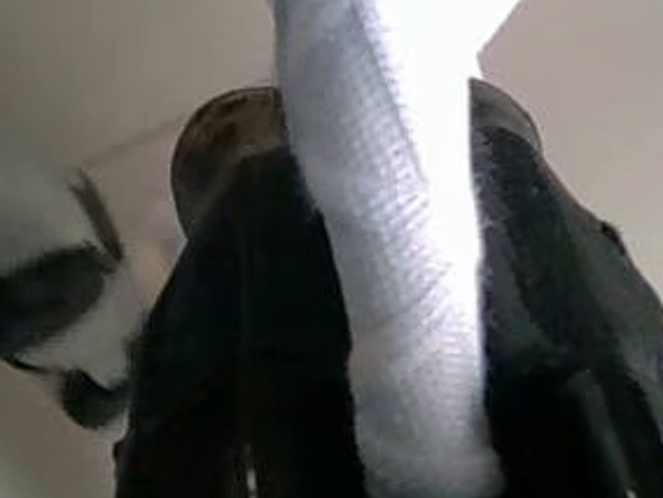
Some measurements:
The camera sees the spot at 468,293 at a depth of 0.06 meters.
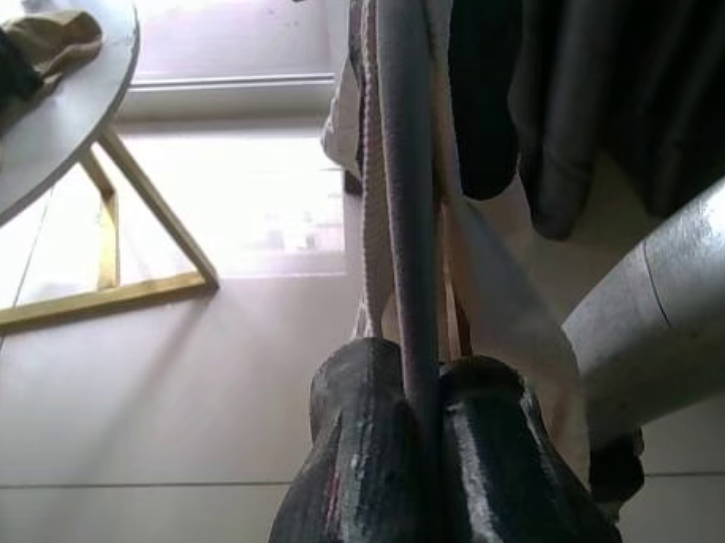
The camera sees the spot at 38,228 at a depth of 1.10 meters.
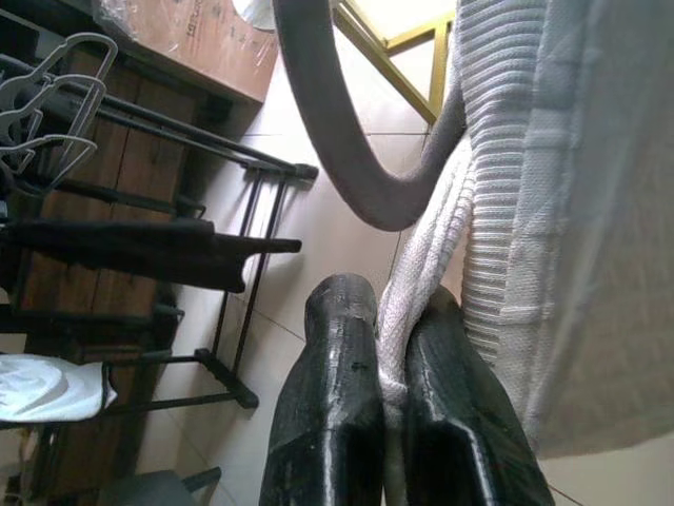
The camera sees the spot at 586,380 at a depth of 0.09 meters.
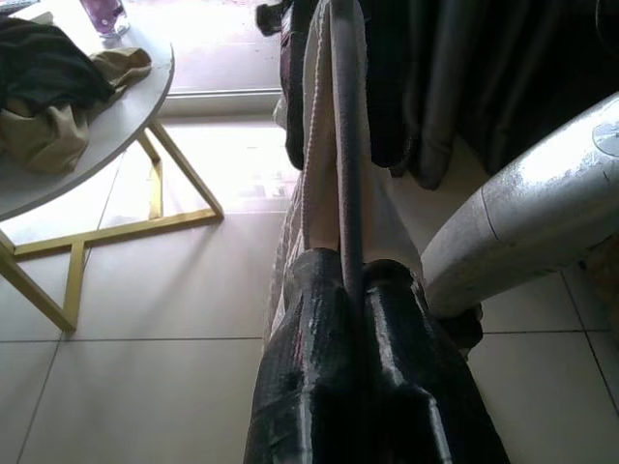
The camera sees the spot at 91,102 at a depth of 0.57 meters.
